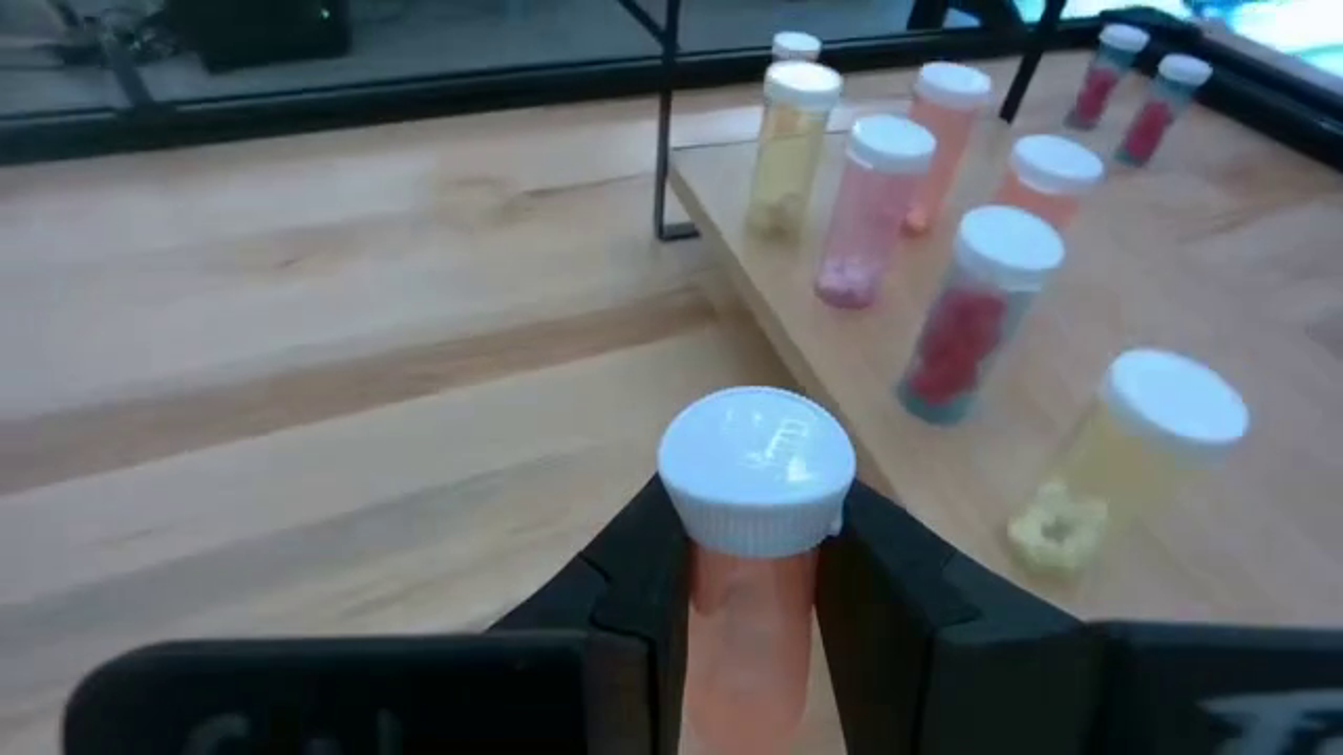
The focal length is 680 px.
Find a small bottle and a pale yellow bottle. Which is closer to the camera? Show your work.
Small bottle: pixel (1010, 244), depth ≈ 17.0 cm
Pale yellow bottle: pixel (1163, 426), depth ≈ 13.1 cm
Compare the depths: 13.1 < 17.0
Closer to the camera: pale yellow bottle
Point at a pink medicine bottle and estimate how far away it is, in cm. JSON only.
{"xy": [758, 462], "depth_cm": 8.7}
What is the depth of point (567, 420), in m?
0.260
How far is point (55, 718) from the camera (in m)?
0.037
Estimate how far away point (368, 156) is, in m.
0.376
